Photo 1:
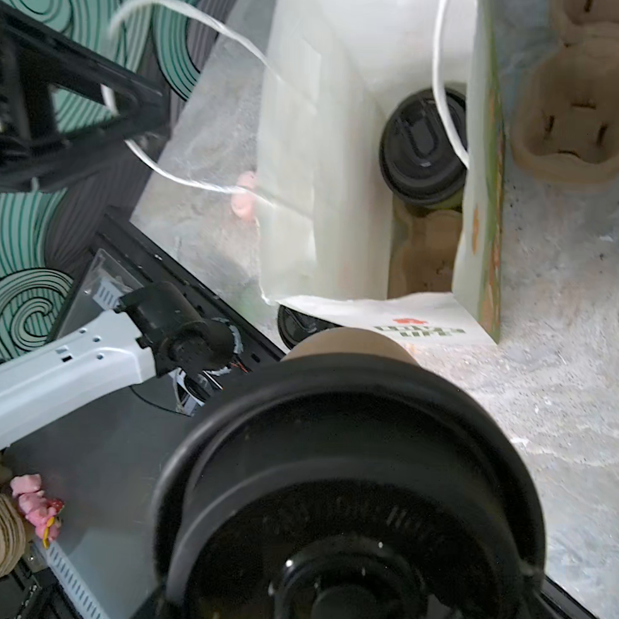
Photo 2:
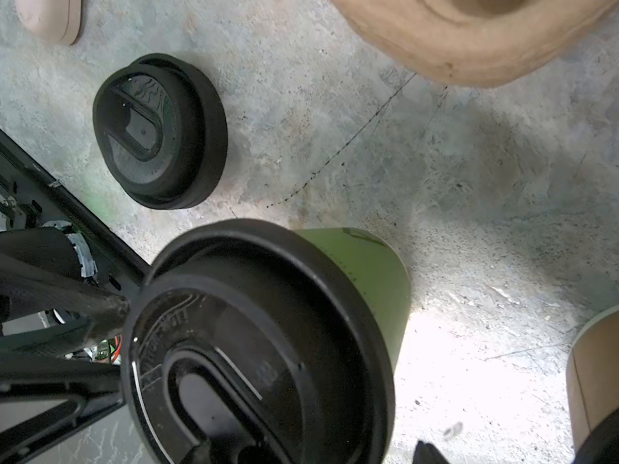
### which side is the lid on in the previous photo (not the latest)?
Right.

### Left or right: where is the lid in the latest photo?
Left.

